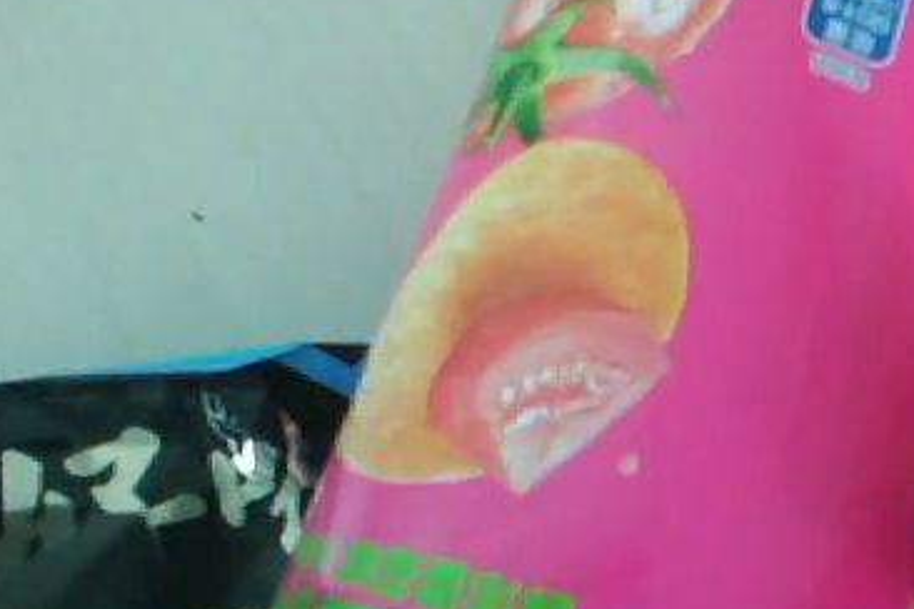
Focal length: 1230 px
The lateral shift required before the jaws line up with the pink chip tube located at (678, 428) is 5 mm to the right.
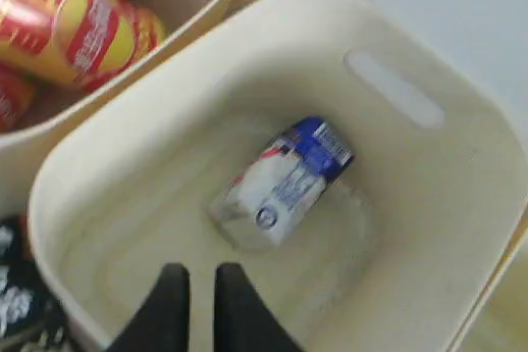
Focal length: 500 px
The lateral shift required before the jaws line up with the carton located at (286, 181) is 53 mm to the right.
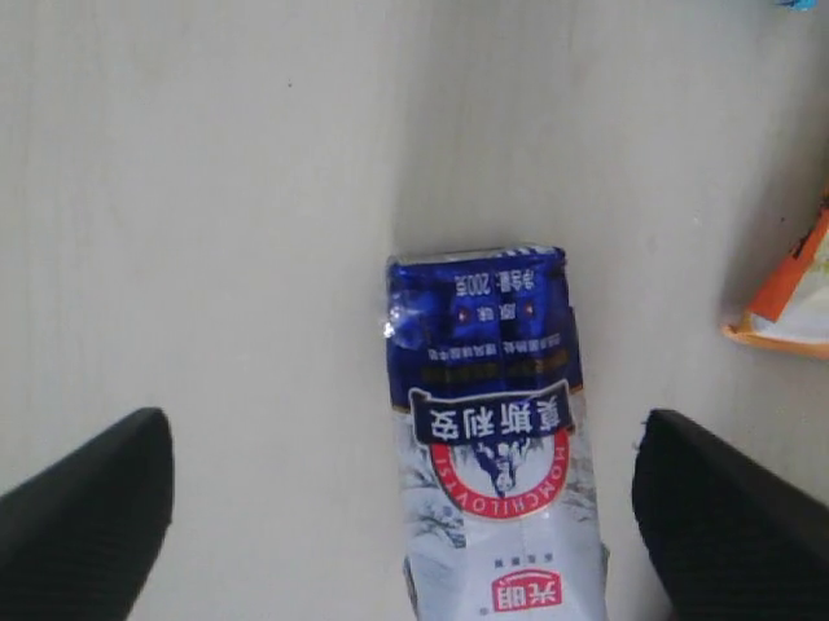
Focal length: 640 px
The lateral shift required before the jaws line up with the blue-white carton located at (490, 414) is 21 mm to the right.
